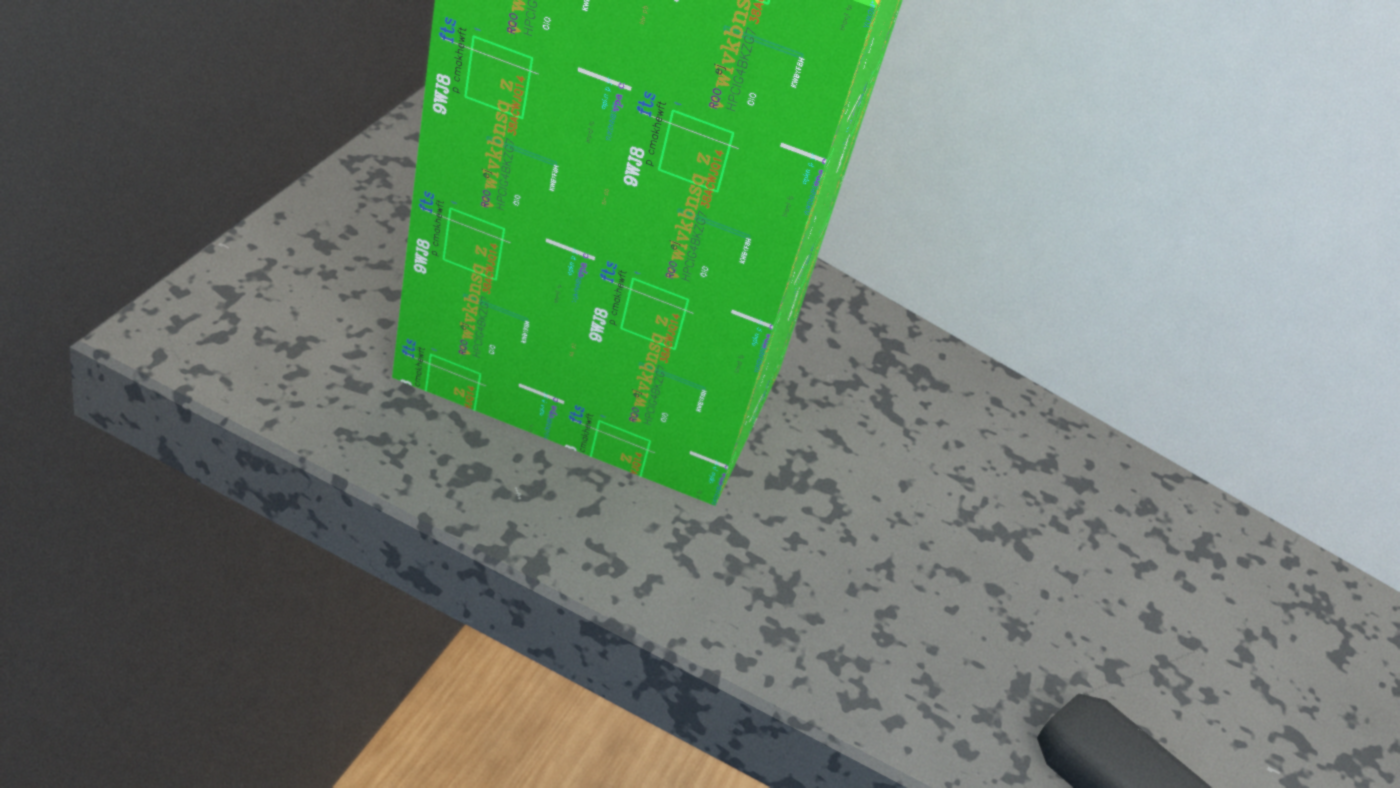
- Along the viewing direction, how far away is the point at column 1293, row 768? In millimetres, please. A rough figure will do.
= 417
- camera to the point at column 179, row 767 distance pls
In millimetres, please. A rough figure will do.
= 1018
- Farther one, the point at column 785, row 634 or the point at column 741, row 24?
= point at column 785, row 634
